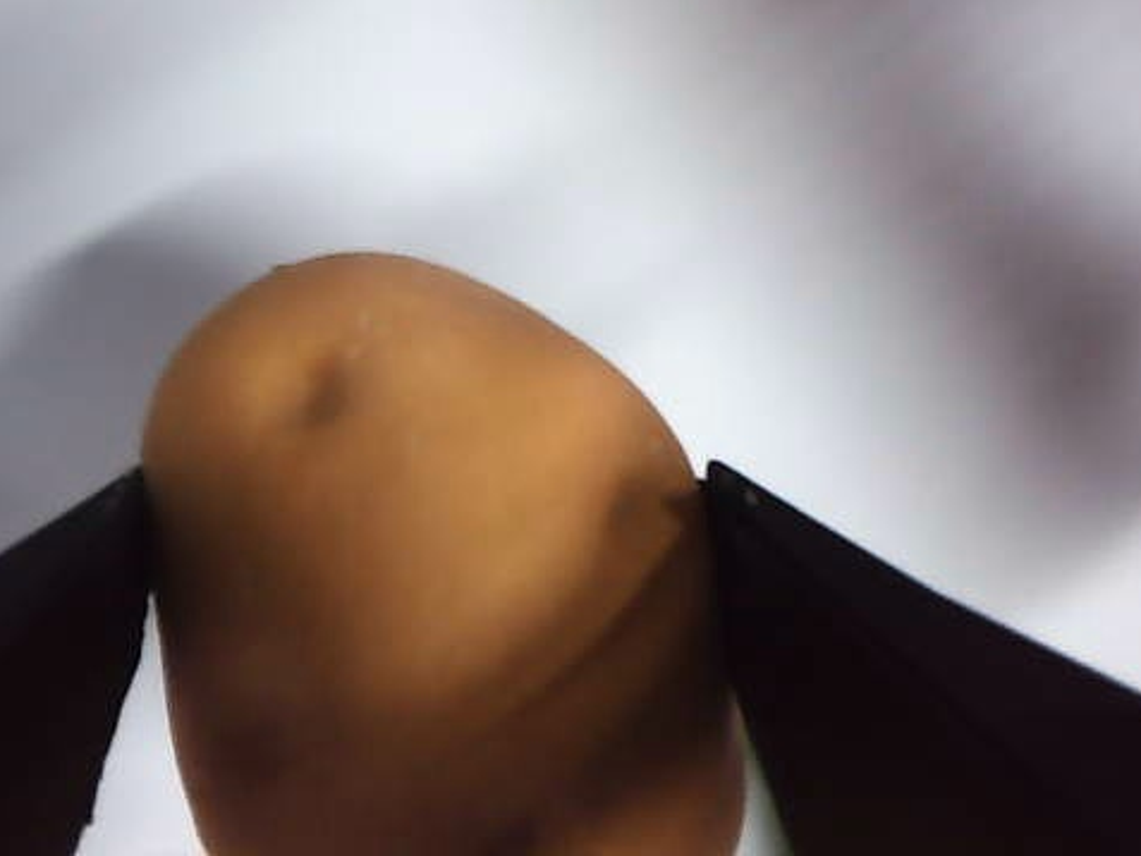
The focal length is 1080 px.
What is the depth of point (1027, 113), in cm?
25.3
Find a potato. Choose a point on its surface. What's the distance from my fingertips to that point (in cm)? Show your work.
Where the fingertips would meet: pixel (428, 502), depth ≈ 13.3 cm
Potato: pixel (436, 603), depth ≈ 10.0 cm
Forward = object depth − fingertip depth = 10.0 − 13.3 = -3.3 cm
Right of the fingertips ≈ 0.1 cm
Down from the fingertips ≈ 0.2 cm
Straight-line distance = √(forward² + right² + down²) = √((-3.3)² + 0.1² + 0.2²) = 3.3 cm
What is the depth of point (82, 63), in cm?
21.9
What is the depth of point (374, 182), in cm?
22.8
